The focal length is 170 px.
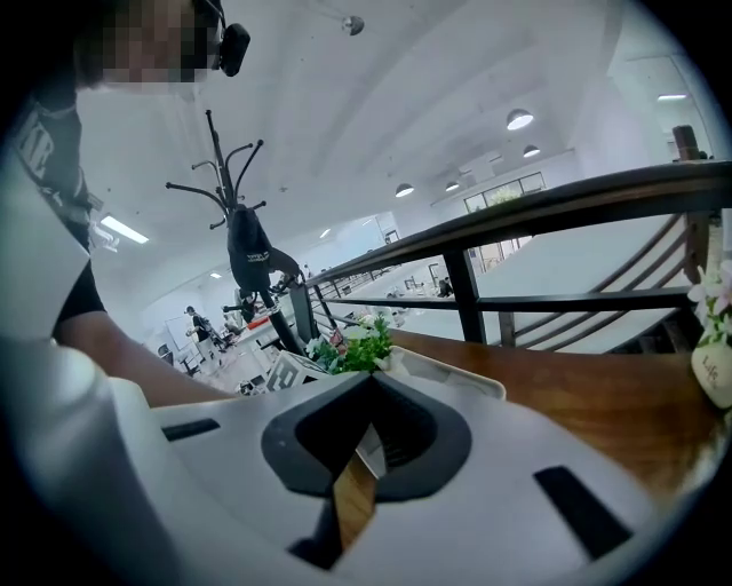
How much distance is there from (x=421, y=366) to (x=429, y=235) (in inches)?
12.90

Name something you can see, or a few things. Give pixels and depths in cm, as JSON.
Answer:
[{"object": "flower", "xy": [359, 342], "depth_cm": 29.6}]

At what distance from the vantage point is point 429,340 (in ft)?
1.52

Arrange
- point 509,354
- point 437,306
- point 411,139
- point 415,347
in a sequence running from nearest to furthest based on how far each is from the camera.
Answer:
point 509,354
point 415,347
point 437,306
point 411,139

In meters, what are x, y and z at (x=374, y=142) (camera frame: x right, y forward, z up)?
(0.107, 3.188, 3.273)

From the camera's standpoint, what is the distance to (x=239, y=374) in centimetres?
242.4

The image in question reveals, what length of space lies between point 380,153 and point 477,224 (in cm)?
452.0

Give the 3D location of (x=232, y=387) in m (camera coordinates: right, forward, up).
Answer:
(-2.151, 2.061, -1.557)

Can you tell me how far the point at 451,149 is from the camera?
144.92 inches

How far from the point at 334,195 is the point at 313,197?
53.6 cm

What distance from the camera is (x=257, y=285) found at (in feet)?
1.60

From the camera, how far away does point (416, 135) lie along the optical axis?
3.19 m

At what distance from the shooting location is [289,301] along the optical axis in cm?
213.7

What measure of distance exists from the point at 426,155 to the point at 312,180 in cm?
309.7

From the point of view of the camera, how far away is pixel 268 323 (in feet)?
6.08

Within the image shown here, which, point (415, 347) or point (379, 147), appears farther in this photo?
point (379, 147)

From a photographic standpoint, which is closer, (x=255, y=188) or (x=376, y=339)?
(x=376, y=339)

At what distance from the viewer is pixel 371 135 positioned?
2.97 meters
